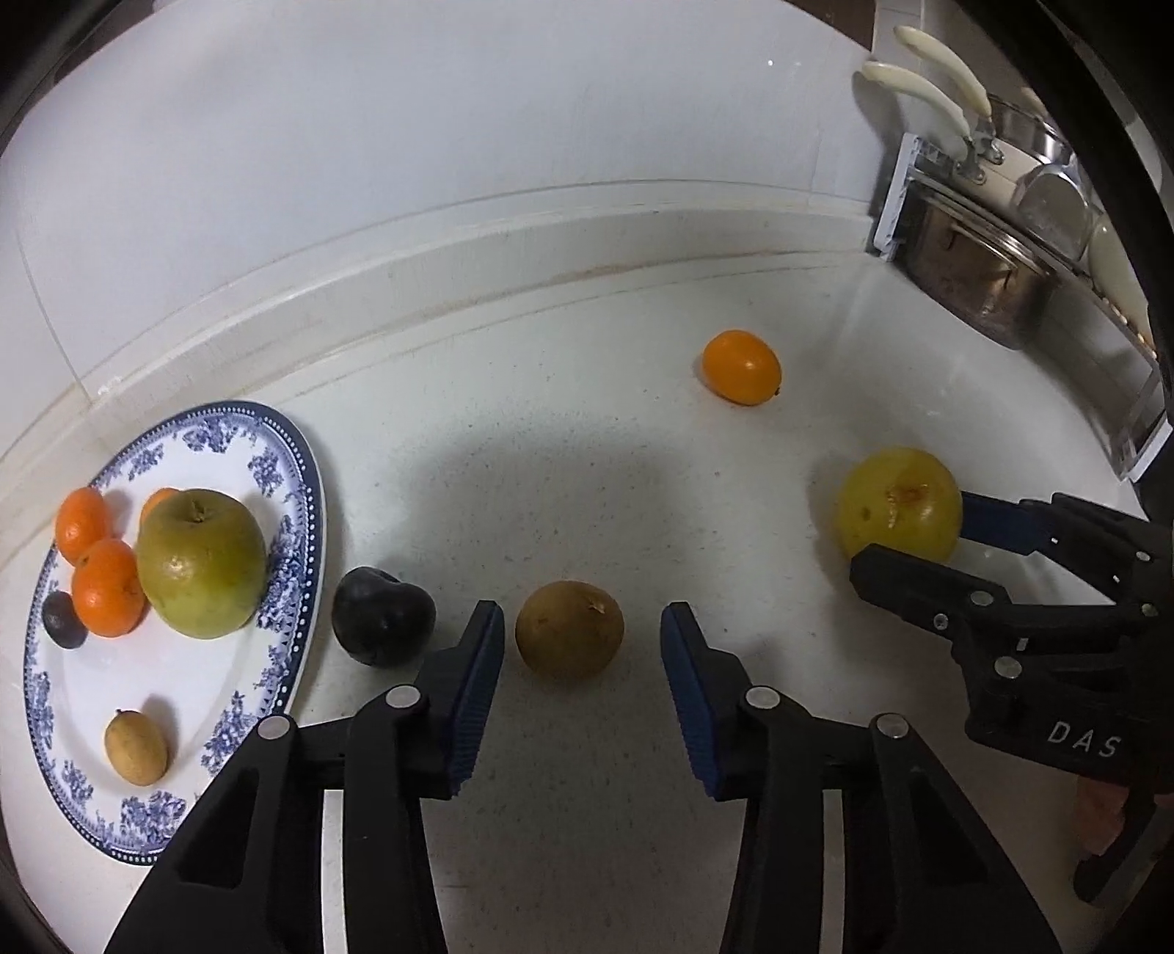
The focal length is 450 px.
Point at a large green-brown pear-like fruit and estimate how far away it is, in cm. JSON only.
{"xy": [201, 563], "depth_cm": 9.5}
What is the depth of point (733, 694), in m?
0.077
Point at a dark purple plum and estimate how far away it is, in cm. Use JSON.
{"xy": [382, 615], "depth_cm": 10.8}
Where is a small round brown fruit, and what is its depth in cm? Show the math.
Location: (569, 629)
Endpoints: (522, 608), (615, 655)
Span in the image = √((615 − 522)² + (655 − 608)²) = 104 px
Physical span ≈ 2.7 cm
Depth = focal length × physical span ÷ span in the image = 450 × 2.7 ÷ 104 = 11.7 cm
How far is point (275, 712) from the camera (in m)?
0.095
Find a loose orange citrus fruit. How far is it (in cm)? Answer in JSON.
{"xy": [742, 366], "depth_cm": 18.2}
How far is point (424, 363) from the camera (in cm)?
21.3
